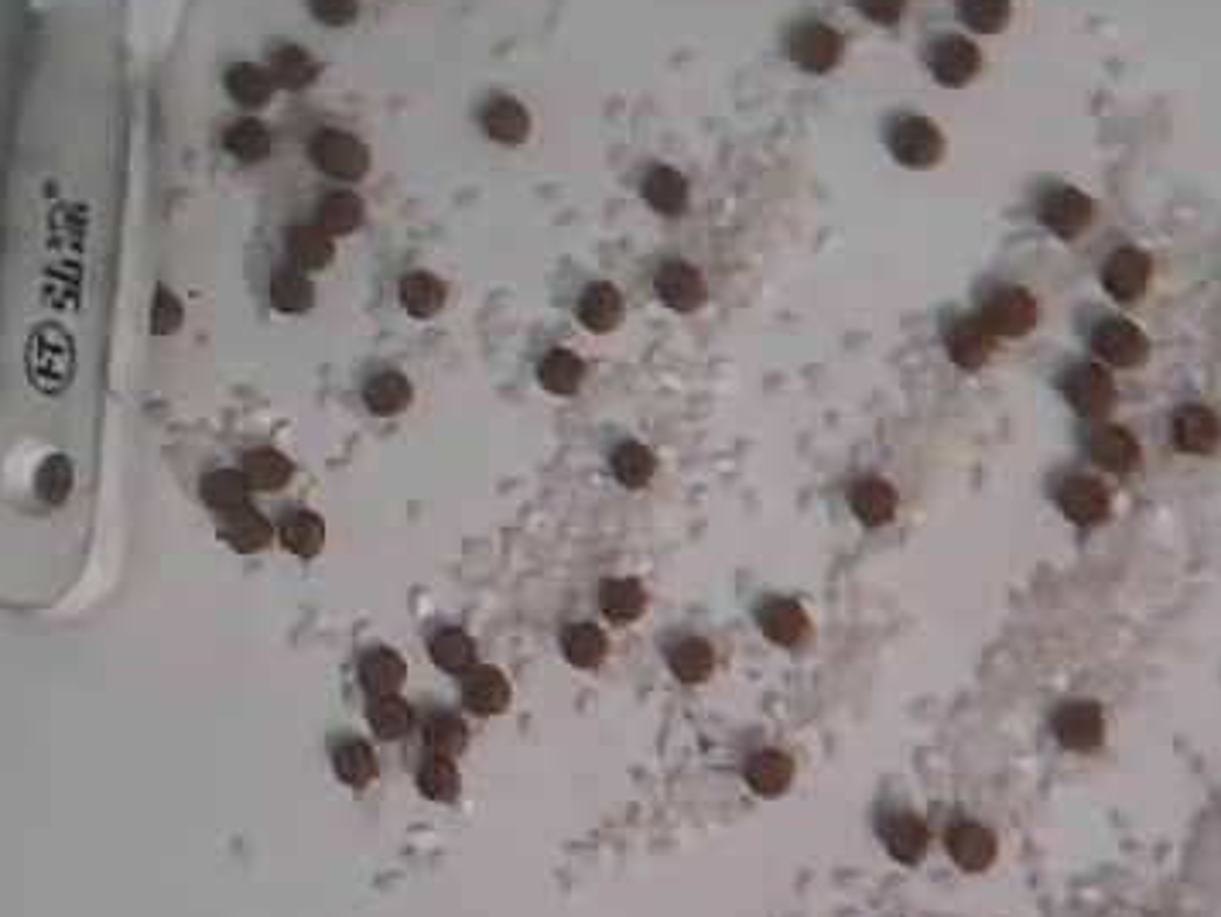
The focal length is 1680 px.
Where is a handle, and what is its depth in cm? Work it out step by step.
Pixel: (46, 532)
Endpoints: (38, 610), (101, 7)
Span in pixels = √((101 − 38)² + (610 − 7)²) = 606 px
Actual span ≈ 10.1 cm
Distance = focal length × actual span ÷ span in pixels = 1680 × 10.1 ÷ 606 = 28.0 cm
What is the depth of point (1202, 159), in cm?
25.4
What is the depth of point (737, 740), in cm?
26.9
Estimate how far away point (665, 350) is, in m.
0.271
